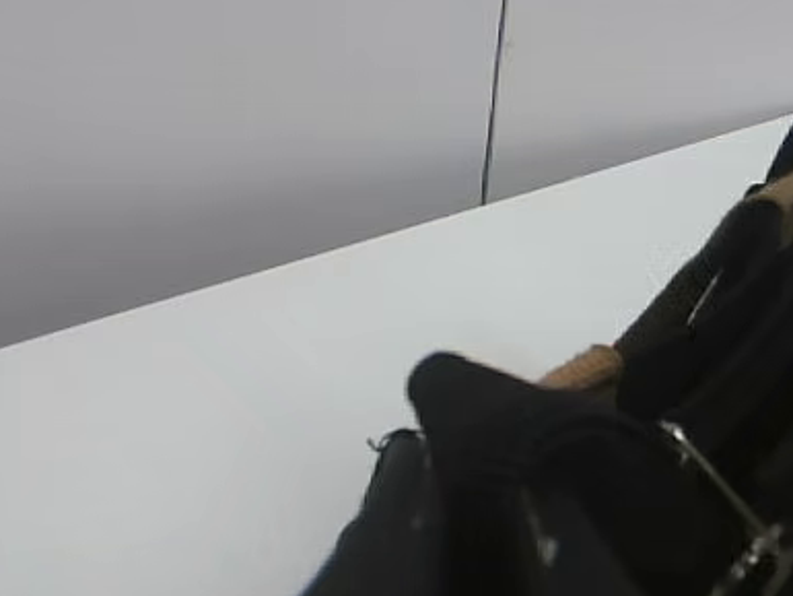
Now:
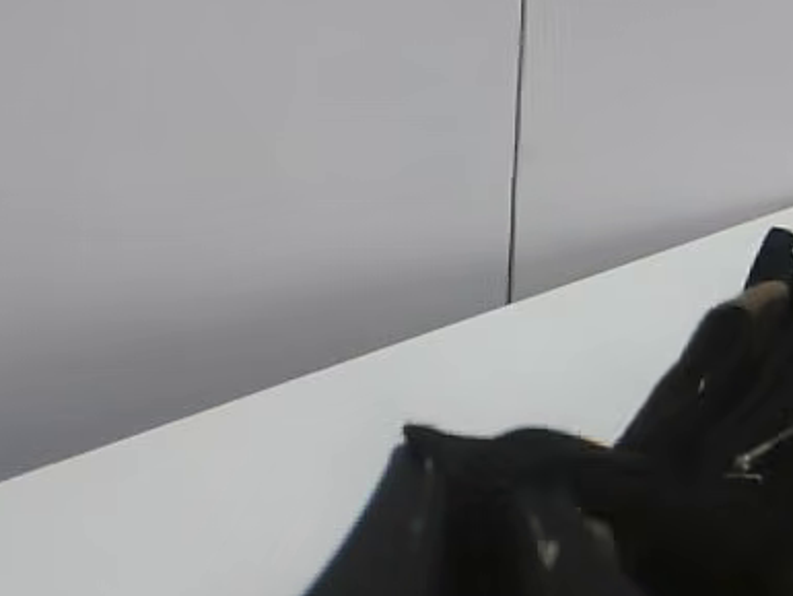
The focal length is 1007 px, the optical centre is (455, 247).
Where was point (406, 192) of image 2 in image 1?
[384, 81]
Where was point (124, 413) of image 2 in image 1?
[78, 299]
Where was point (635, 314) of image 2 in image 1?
[615, 220]
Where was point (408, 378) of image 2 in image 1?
[380, 274]
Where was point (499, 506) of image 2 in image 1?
on the gripper
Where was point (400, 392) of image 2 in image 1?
[372, 289]
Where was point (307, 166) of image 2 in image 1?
[281, 44]
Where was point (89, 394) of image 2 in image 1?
[41, 278]
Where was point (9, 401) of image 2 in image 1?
out of view
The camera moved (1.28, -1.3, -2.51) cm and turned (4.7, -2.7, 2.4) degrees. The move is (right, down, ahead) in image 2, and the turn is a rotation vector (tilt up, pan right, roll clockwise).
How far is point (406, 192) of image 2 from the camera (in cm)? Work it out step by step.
Match in image 1: (384, 81)
Lens distortion: small
Without the rotation = (384, 81) rotated by (-4.7, 2.7, -2.4) degrees = (427, 167)
Parallax in y = 167 - 192 = -25 px
Pixels from centre = 167 - 247 = -80 px
Depth = (focal length * move down - pixels from centre * move ahead) / parallax = (1007 * (-1.3) - (-80) * (-2.51)) / (-25) = (-1309.1 - 200.8) / (-25) = -1509.9 / (-25) = 60.4 cm
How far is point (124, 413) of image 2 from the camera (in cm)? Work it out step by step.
Match in image 1: (78, 299)
Lens distortion: small
Without the rotation = (78, 299) rotated by (-4.7, 2.7, -2.4) degrees = (133, 396)
Parallax in y = 396 - 413 = -17 px
Pixels from centre = 396 - 247 = 149 px
Depth = (focal length * move down - pixels from centre * move ahead) / parallax = (1007 * (-1.3) - 149 * (-2.51)) / (-17) = (-1309.1 - (-373.99)) / (-17) = -935.11 / (-17) = 55.0 cm
